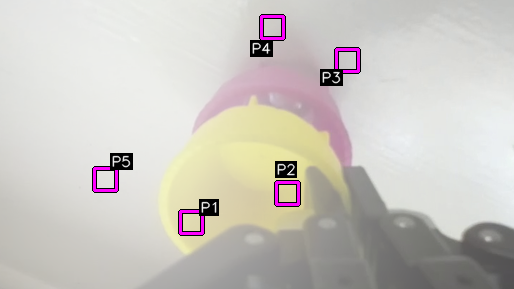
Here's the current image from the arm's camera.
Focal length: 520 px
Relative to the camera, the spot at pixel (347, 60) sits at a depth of 197mm.
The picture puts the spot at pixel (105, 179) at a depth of 251mm.
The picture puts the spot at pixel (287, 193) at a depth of 190mm.
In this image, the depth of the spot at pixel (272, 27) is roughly 194mm.
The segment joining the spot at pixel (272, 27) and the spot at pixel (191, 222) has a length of 77mm.
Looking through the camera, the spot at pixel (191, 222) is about 174mm away.
